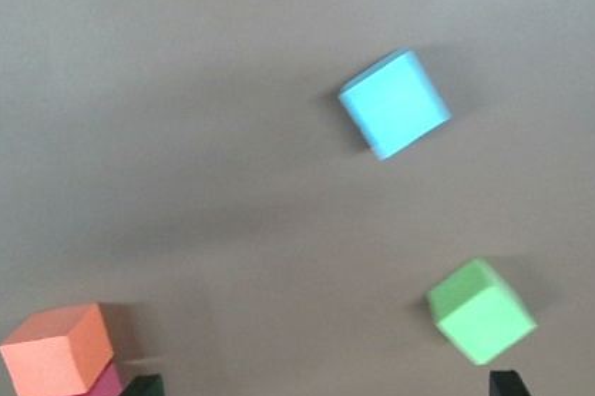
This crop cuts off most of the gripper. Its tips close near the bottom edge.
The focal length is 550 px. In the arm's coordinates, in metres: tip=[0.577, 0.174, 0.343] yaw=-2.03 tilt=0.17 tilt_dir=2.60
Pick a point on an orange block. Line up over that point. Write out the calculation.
Orange block: pixel (57, 353)
Spot straight below the gripper: (354, 140)
Error right in the image ≈ -0.260 m
Error up in the image ≈ -0.172 m
Image right, in the arm's axes = (cos(yaw), sin(yaw)) = (cos(-2.03), sin(-2.03)) = (-0.443, -0.896)
Image up, in the arm's axes = (-sin(yaw), cos(yaw)) = (0.896, -0.443)
Move = error right · image right + error up · image up = -0.260 · (-0.443, -0.896) + (-0.172) · (0.896, -0.443) = (-0.039, 0.309) m
New position = tip + move = (0.577, 0.174) + (-0.039, 0.309) = (0.538, 0.483) m
Distance to move = √((-0.039)² + 0.309²) = 0.311 m
Lined up to begin with (within 0.02 m)? 0.311 ≥ 0.02, so no
